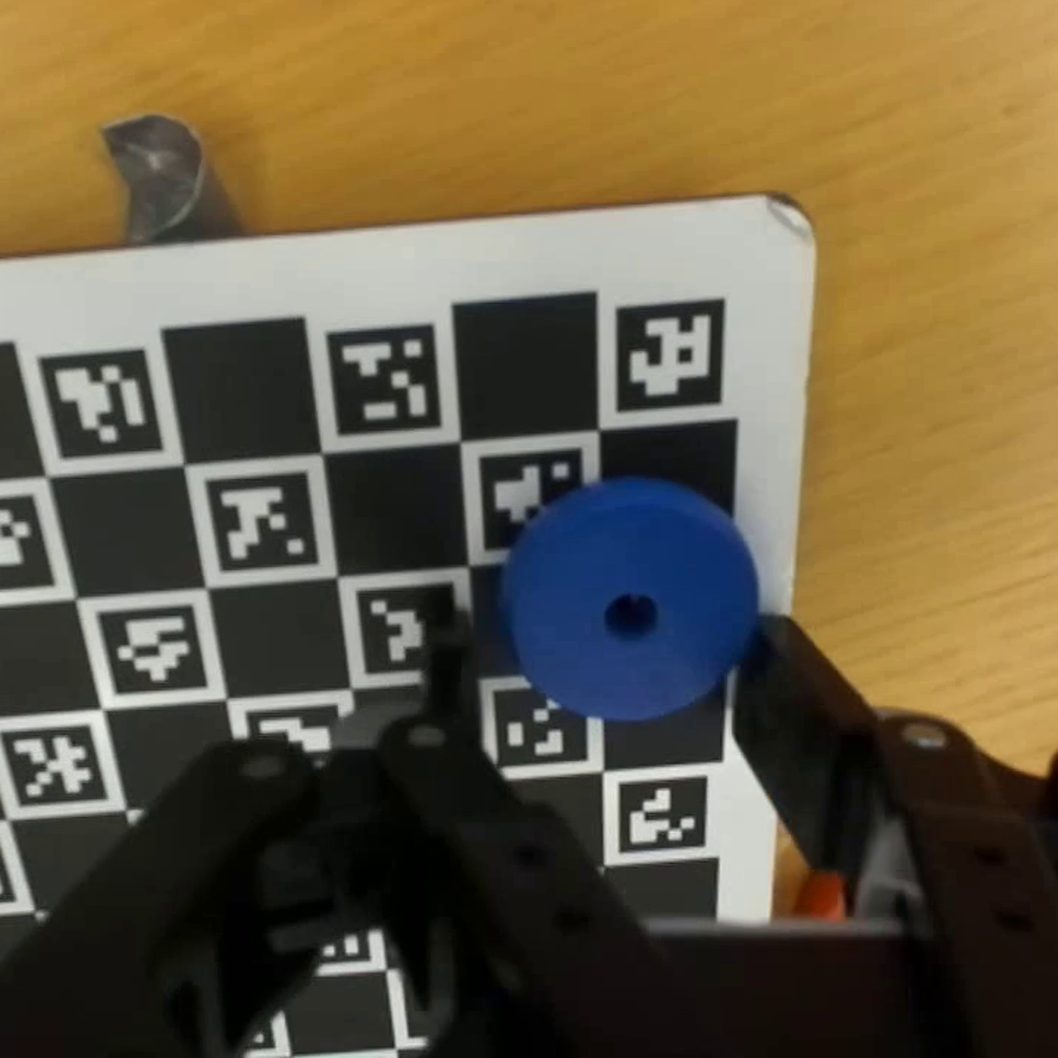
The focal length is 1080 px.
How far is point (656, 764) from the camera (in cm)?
18.0
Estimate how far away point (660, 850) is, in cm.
18.7
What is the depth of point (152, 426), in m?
0.153
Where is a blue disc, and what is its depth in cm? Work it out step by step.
Pixel: (626, 585)
Edge pixels: (509, 639), (751, 558)
Size in the image = √((751 - 509)² + (639 - 558)²) = 255 px
Real size ≈ 3.6 cm
Distance from the camera = focal length · real size / size in the image = 1080 · 3.6 / 255 = 15.2 cm
